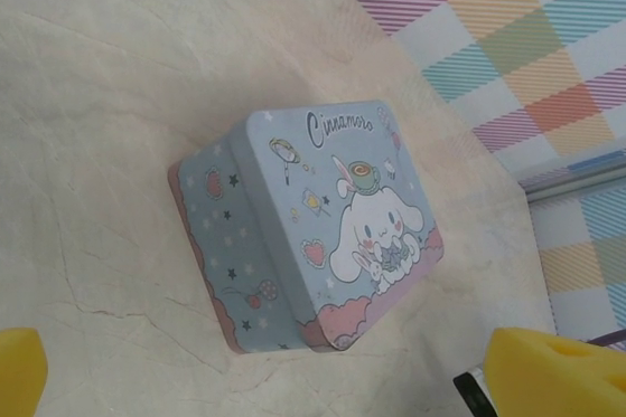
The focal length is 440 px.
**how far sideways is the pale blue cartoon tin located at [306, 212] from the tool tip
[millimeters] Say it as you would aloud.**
Right: twenty-three millimetres

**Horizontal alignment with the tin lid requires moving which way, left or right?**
Right

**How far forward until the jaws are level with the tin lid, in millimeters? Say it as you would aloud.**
One hundred forty-seven millimetres

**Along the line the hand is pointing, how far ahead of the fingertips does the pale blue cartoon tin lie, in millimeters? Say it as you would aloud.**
One hundred thirty-one millimetres

